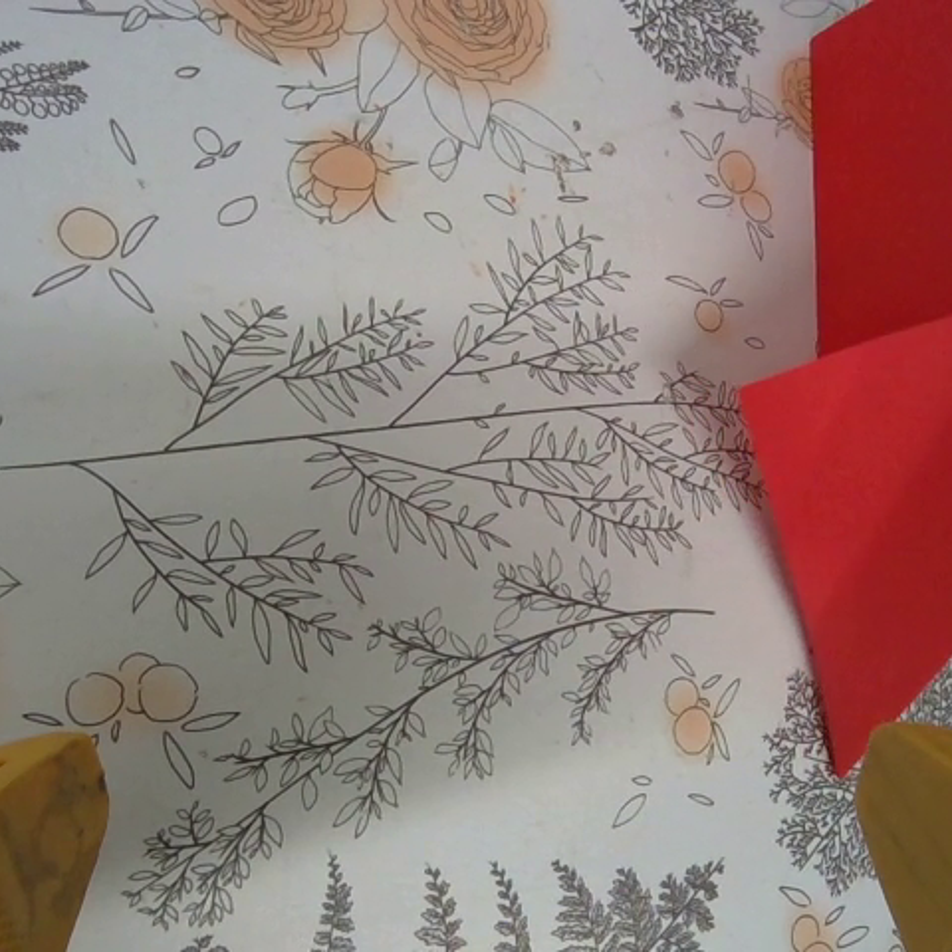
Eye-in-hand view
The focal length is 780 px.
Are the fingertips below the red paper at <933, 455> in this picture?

yes

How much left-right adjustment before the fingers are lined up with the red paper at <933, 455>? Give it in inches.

3.4 in right

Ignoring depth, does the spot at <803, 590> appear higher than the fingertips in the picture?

yes

